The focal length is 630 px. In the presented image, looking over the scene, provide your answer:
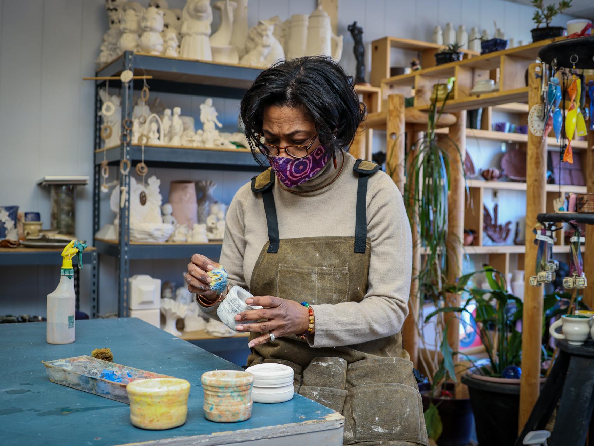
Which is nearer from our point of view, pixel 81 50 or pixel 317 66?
pixel 317 66

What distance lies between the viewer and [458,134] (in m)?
3.86

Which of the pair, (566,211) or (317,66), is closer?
(317,66)

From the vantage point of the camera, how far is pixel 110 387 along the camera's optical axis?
3.83ft

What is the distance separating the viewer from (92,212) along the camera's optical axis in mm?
3929

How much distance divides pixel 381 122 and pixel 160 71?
4.50 feet

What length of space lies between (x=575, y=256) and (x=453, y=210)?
158cm

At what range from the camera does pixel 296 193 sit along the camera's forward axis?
1.71 metres

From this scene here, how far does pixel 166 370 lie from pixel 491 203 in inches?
185

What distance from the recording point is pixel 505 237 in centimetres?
545

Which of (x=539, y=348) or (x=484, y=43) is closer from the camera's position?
(x=539, y=348)

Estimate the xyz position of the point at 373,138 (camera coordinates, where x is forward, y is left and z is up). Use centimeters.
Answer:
(490, -60, 66)

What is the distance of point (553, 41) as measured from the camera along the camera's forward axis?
274cm

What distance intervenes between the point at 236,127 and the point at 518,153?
2709 mm

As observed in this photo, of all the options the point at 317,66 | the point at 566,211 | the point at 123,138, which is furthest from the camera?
the point at 123,138

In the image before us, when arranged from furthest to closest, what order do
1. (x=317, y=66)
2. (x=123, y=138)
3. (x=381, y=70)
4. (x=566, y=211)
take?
(x=381, y=70), (x=123, y=138), (x=566, y=211), (x=317, y=66)

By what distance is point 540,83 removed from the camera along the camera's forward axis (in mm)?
2435

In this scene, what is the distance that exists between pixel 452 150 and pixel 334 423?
3.01 m

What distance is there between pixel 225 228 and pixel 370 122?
2381 mm

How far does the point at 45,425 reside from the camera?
3.35 feet

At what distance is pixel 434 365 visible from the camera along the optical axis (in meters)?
3.55

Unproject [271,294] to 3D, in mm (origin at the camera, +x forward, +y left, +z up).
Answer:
(1648, 68, -188)

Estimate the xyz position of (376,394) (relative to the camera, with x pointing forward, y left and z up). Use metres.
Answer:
(1.39, -0.18, -0.38)
